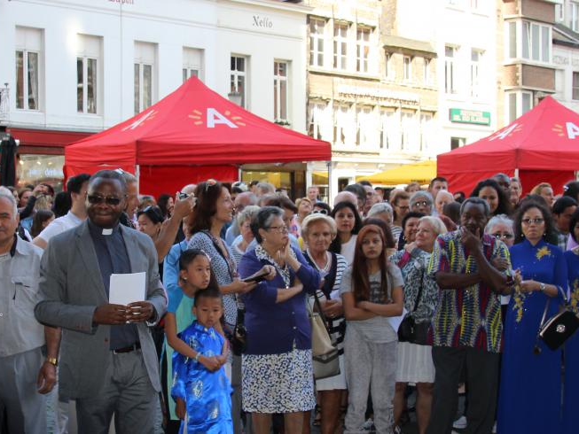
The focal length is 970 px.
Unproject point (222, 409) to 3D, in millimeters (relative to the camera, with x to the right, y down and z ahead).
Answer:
(-423, 1211, 6072)

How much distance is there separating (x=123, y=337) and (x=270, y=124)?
7.73 metres

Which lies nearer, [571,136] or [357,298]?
[357,298]

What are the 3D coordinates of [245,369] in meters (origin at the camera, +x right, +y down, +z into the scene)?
(-0.32, 1.09, 6.88)

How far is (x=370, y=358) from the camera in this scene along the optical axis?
7.46m

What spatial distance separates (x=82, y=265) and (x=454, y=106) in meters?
35.5

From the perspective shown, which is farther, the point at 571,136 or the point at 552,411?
the point at 571,136

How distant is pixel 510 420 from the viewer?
23.9 feet

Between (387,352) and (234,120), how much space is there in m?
5.41

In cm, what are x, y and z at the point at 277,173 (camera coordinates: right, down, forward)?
(-42, -146, 3230)

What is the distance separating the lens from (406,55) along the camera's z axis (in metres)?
37.5

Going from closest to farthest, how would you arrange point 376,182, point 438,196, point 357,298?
point 357,298 → point 438,196 → point 376,182

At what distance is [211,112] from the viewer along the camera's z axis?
12.2m

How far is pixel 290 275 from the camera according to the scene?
23.0 feet

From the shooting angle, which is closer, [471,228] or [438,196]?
[471,228]

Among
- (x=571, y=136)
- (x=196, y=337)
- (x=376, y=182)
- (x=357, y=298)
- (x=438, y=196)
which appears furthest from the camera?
(x=376, y=182)

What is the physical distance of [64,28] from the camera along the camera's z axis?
2655cm

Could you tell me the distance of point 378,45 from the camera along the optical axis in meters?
36.0

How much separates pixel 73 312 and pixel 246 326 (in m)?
2.15

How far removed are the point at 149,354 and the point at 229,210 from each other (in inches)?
81.3

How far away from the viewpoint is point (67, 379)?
5126mm

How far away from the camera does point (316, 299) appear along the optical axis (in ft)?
24.5

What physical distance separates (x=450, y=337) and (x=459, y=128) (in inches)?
1312
